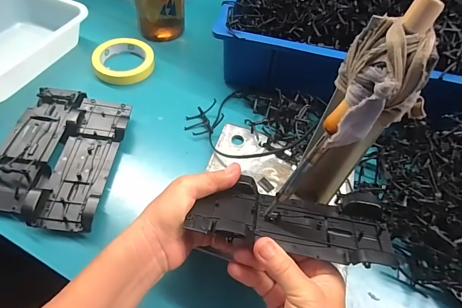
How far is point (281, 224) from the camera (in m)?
0.298
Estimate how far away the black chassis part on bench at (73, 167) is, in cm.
42.0
